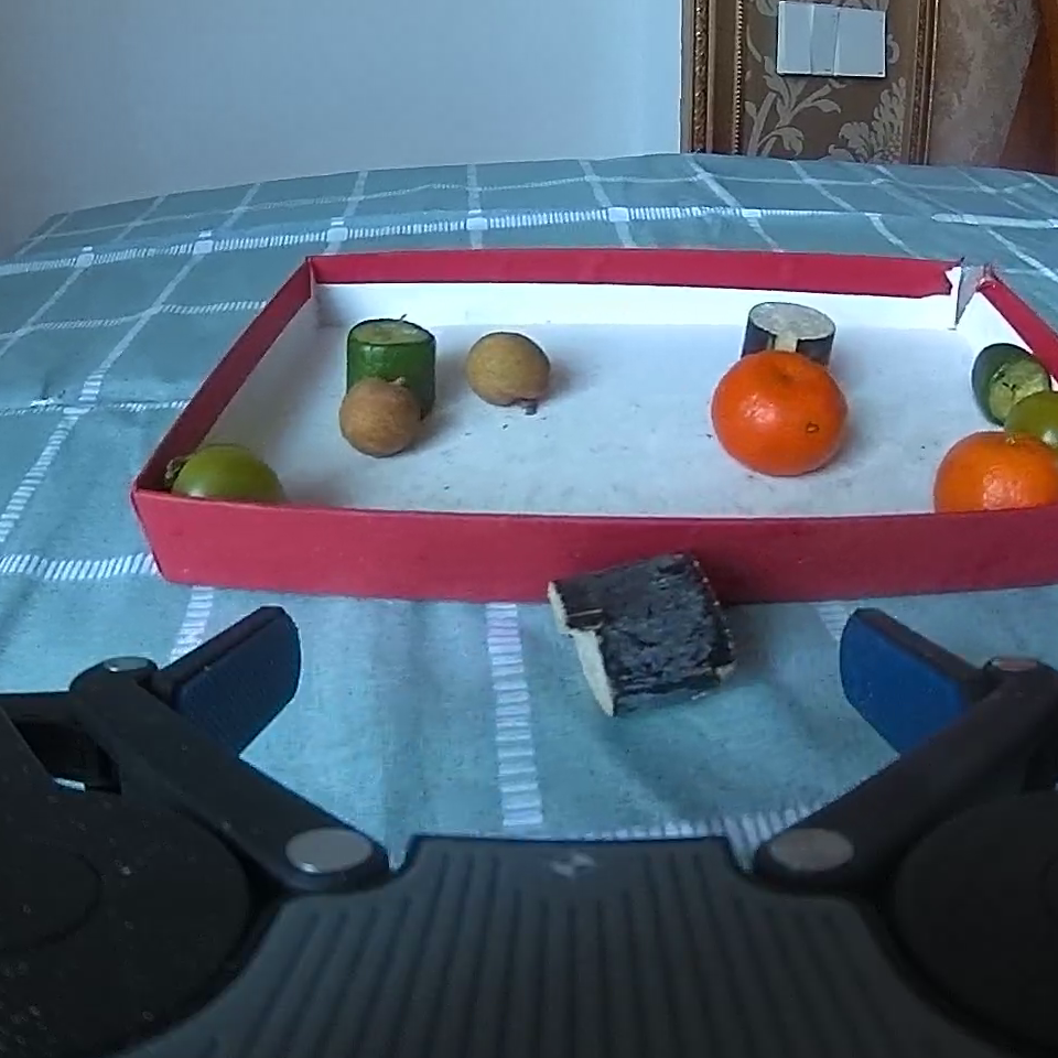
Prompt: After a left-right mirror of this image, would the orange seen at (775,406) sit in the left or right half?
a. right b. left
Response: b

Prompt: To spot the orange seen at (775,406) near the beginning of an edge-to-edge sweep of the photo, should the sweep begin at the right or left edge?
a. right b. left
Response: a

